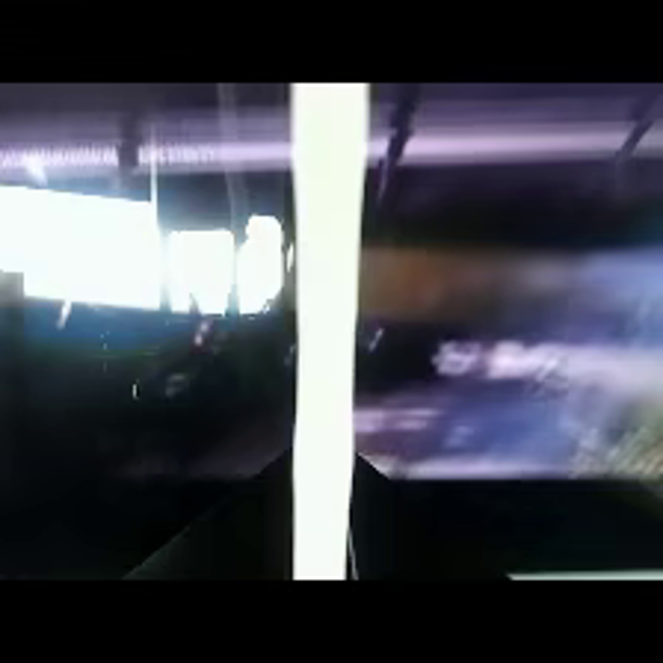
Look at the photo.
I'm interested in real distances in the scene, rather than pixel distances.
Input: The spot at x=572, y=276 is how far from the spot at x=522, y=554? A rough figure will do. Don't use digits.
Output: nine centimetres
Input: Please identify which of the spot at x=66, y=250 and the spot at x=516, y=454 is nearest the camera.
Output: the spot at x=66, y=250
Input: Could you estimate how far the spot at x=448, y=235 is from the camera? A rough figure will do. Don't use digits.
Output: nineteen centimetres
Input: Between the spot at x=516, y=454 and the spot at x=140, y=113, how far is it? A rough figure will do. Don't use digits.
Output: fourteen centimetres
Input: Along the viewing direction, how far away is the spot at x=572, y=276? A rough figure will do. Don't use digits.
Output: twenty centimetres
